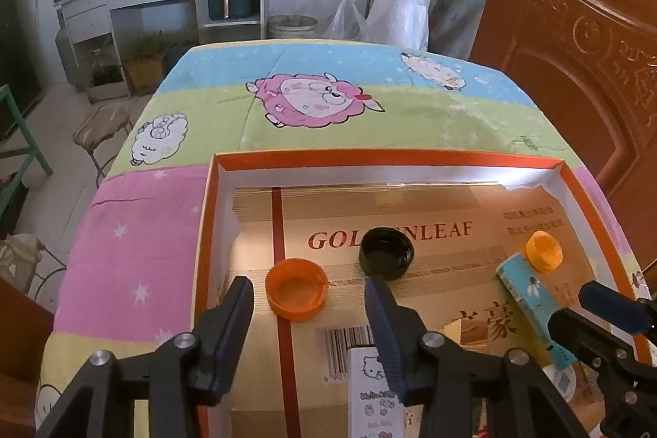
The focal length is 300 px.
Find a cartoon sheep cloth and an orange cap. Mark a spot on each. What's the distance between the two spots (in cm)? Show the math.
Cartoon sheep cloth: at (314, 101), depth ≈ 27.7 cm
Orange cap: at (297, 295), depth ≈ 14.4 cm
Difference in the image plane ≈ 14.7 cm
Depth difference = 27.7 - 14.4 = 13.3 cm
Total distance = sqrt(difference in the image plane^2 + depth difference^2) = sqrt(14.7^2 + 13.3^2) = 19.8 cm
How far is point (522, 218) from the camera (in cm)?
19.2
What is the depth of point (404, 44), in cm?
111.3
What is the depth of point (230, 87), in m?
0.291
